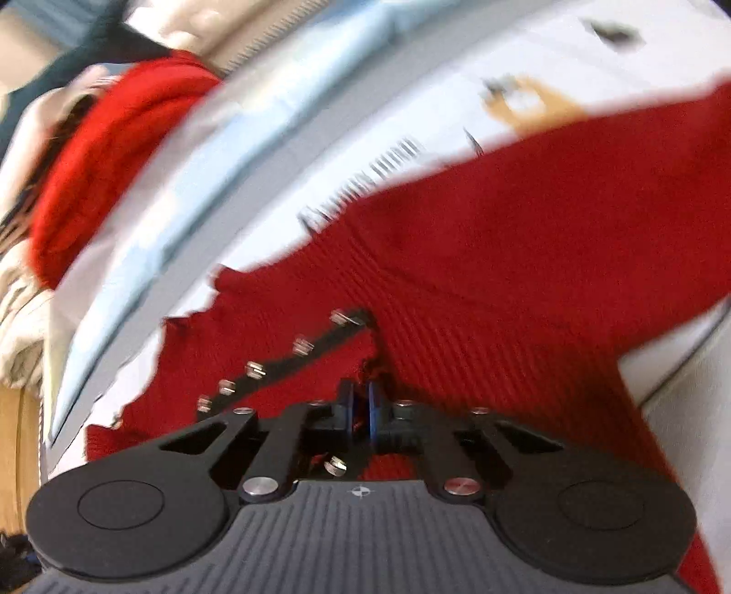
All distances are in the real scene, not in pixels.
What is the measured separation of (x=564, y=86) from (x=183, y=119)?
0.546m

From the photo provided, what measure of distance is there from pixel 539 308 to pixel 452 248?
0.064 m

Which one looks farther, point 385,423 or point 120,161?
point 120,161

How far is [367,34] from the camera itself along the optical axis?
339 millimetres

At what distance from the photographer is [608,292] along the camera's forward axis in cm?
13.6

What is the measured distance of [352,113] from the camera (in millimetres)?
325

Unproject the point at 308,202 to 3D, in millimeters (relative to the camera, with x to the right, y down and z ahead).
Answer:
(-50, -97, 304)

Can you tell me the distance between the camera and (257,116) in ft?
1.383

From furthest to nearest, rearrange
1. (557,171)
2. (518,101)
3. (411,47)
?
(411,47) > (518,101) > (557,171)

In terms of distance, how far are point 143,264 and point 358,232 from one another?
16.54 inches

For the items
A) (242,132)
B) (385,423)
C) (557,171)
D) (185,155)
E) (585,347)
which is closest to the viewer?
(385,423)

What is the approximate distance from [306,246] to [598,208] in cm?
19.8

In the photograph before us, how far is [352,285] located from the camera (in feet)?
0.709

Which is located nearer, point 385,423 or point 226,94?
point 385,423

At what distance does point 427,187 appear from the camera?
0.221 metres

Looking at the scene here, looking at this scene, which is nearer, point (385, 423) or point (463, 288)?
point (385, 423)

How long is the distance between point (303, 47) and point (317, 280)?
18.20 inches

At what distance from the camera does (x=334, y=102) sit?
1.164 feet

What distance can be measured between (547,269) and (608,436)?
9.2cm

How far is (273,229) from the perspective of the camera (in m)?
0.319

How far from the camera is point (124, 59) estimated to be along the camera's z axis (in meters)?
0.450

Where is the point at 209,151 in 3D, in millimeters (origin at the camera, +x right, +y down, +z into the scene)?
(-241, -248, 467)

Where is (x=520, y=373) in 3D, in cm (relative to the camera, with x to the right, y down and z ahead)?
(6.9, 2.9, 13.7)
